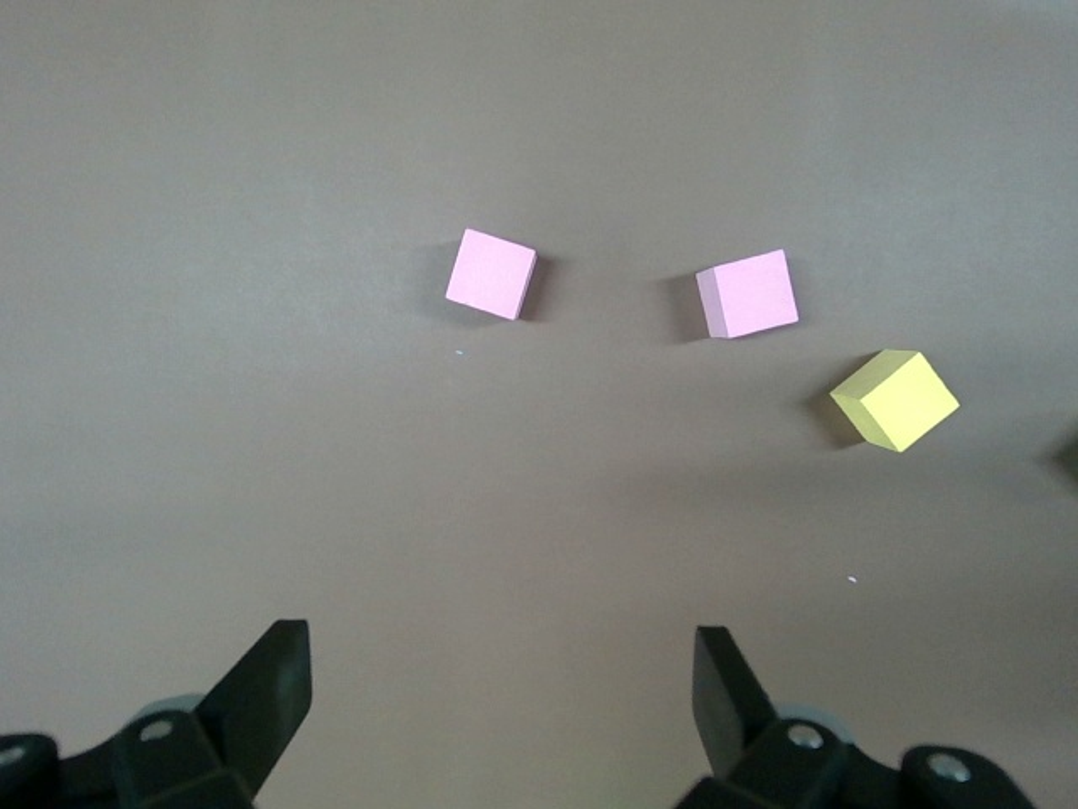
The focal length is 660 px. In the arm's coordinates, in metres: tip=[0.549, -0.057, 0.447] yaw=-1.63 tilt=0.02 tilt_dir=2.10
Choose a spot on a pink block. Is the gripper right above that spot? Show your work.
Pink block: at (492, 270)
Going straight down, the gripper lands at: (543, 429)
Offset right in the picture ~ -0.037 m
Offset up in the picture ~ 0.140 m
Picture right, in the arm's axes = (cos(yaw), sin(yaw)) = (cos(-1.63), sin(-1.63)) = (-0.059, -0.998)
Picture up, in the arm's axes = (-sin(yaw), cos(yaw)) = (0.998, -0.059)
Move = offset right * picture right + offset up * picture up = -0.037 * (-0.059, -0.998) + 0.140 * (0.998, -0.059) = (0.142, 0.029) m
New position = tip + move = (0.549, -0.057) + (0.142, 0.029) = (0.691, -0.028) m
Distance to move = sqrt(0.142**2 + 0.029**2) = 0.145 m
Lined up (within 0.02 m)? 0.145 >= 0.02, so no
